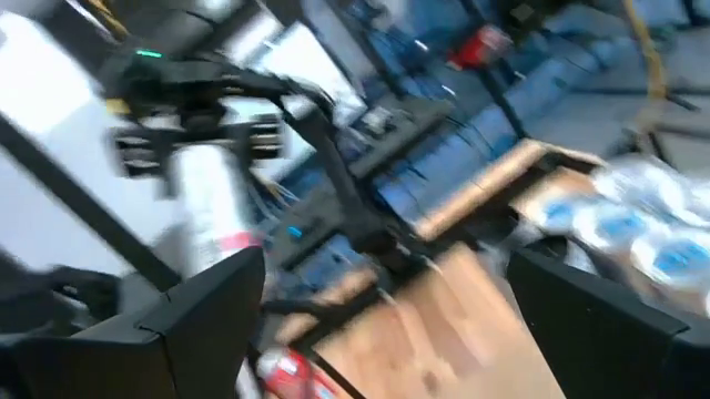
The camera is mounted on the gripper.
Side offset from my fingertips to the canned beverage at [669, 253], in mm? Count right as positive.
+181
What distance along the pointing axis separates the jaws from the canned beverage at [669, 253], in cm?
10.1
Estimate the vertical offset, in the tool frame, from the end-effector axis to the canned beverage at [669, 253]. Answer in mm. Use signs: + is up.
-54
